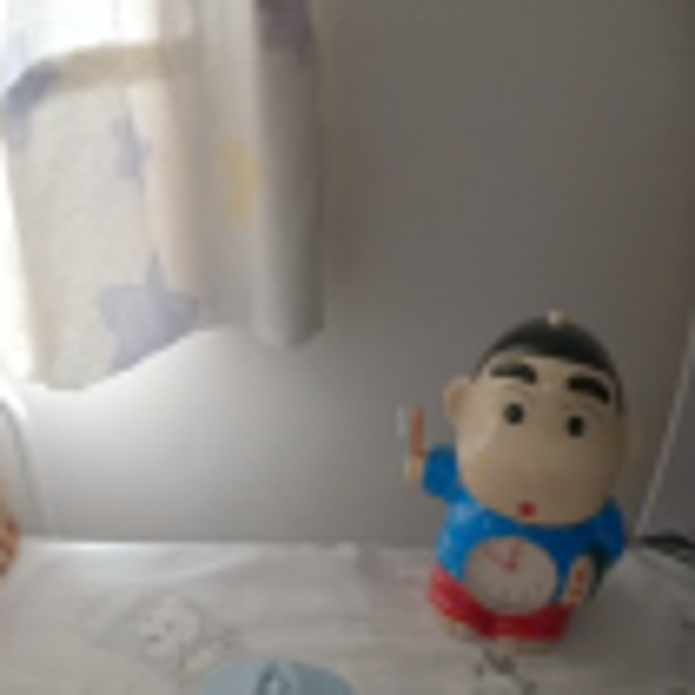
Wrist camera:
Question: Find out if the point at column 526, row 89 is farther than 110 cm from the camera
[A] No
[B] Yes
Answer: A

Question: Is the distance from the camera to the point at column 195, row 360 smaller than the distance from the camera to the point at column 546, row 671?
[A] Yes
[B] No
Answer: B

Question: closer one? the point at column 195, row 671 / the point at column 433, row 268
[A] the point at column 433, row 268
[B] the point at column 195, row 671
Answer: B

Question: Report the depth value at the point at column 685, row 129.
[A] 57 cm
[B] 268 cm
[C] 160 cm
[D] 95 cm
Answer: A

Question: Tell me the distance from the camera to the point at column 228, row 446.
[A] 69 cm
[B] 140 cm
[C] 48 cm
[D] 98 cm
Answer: A

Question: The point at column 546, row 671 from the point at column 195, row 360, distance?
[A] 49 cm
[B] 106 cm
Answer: A

